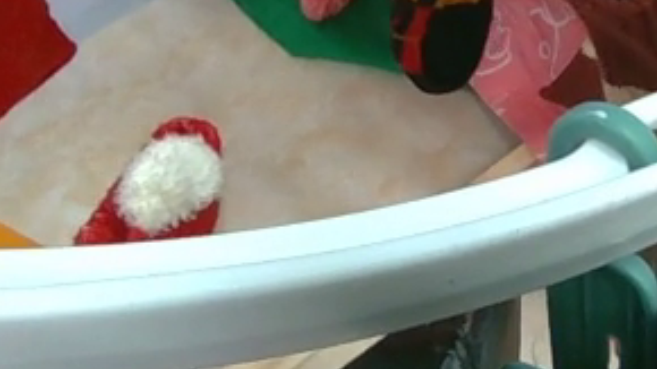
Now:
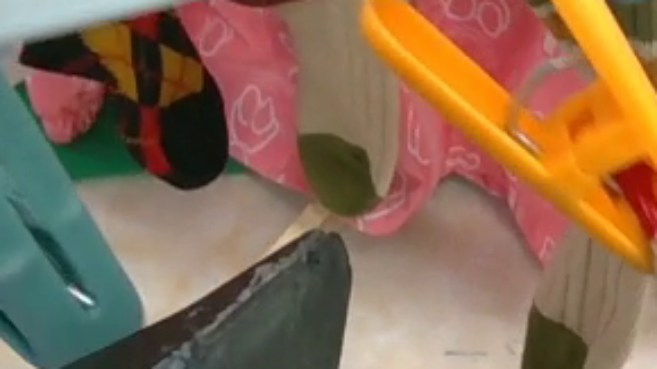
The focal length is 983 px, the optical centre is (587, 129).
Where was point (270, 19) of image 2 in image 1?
out of view
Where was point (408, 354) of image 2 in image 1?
hidden
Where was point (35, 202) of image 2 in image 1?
moved
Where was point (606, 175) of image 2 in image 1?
moved
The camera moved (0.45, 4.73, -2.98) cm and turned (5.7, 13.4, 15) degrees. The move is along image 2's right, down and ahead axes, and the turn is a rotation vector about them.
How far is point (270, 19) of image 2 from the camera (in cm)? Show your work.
In image 1: out of view, so can't triangulate
Depth ≈ 55.6 cm
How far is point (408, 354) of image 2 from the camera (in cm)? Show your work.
In image 1: hidden, so can't triangulate
Depth ≈ 56.2 cm
